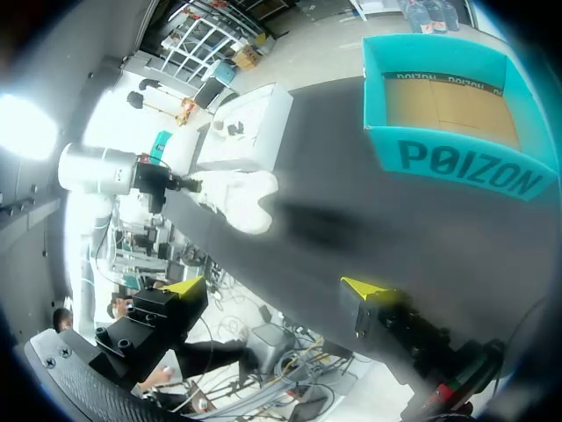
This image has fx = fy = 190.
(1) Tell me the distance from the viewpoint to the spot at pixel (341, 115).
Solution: 43.2 cm
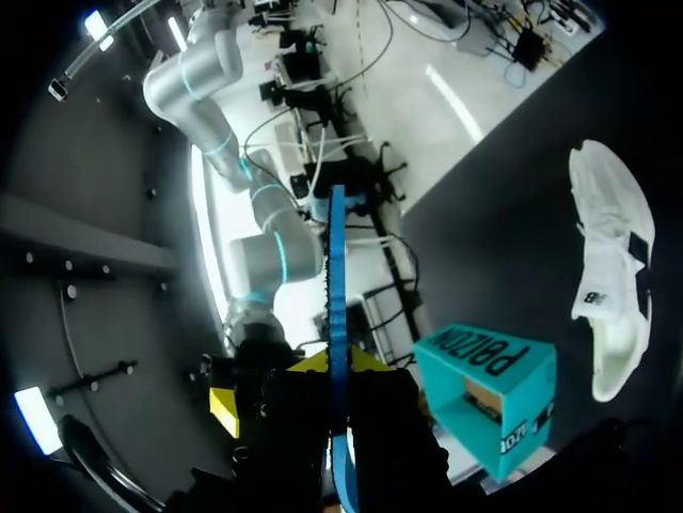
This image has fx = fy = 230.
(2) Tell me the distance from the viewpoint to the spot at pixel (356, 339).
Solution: 263.0 cm
